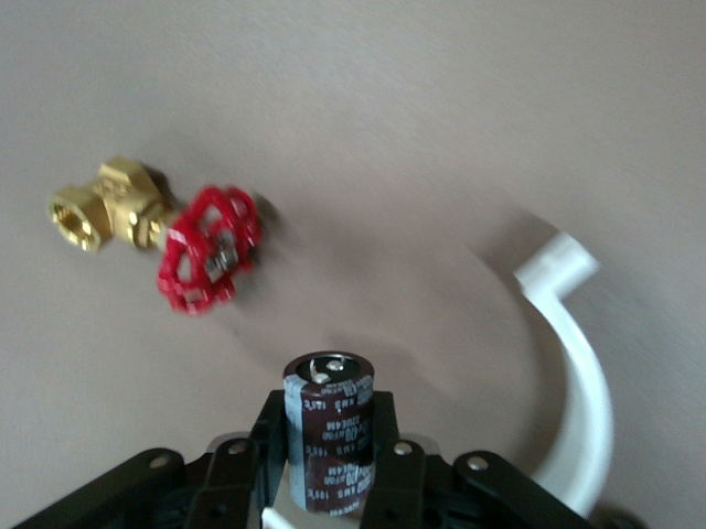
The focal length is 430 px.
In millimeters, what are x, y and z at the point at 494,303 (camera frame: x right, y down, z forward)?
(58, 14, 178)

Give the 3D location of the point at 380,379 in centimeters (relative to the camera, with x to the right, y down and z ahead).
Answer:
(1.1, 5.0, 19.5)

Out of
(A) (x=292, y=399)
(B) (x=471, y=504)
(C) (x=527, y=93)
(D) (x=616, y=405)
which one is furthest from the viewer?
(D) (x=616, y=405)

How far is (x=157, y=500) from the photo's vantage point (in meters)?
0.10

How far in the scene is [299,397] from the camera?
131 millimetres

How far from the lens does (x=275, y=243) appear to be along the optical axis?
0.19 meters

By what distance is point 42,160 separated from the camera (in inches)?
7.69

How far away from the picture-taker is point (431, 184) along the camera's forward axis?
17.1cm

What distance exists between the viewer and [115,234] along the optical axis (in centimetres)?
16.7

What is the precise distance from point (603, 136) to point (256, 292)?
15.4 centimetres

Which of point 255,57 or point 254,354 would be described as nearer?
point 255,57

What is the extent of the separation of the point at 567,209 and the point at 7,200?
252 mm

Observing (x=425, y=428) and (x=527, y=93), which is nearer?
(x=527, y=93)

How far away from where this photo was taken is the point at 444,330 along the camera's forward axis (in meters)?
0.18

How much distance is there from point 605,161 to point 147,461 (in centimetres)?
17.9

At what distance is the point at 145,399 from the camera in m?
0.22

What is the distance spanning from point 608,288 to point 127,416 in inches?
9.36

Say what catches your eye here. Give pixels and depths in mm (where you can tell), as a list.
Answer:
- white plastic half-ring clamp [578, 374]
- red handwheel [199, 243]: 145 mm
